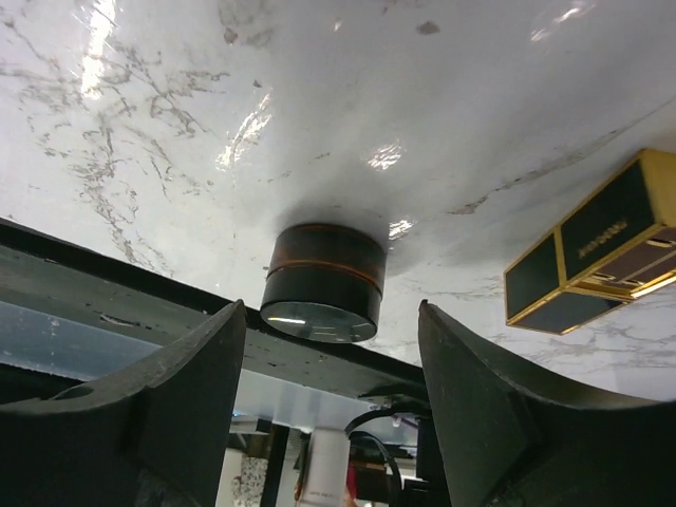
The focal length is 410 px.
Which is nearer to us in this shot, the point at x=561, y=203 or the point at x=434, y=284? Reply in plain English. Should be the point at x=561, y=203.
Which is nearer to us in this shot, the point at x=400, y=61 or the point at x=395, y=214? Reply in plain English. Should be the point at x=400, y=61.
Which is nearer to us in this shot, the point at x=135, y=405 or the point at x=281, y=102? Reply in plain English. Should be the point at x=135, y=405.
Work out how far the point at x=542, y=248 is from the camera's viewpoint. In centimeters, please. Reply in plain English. Estimated at 13.9 cm.
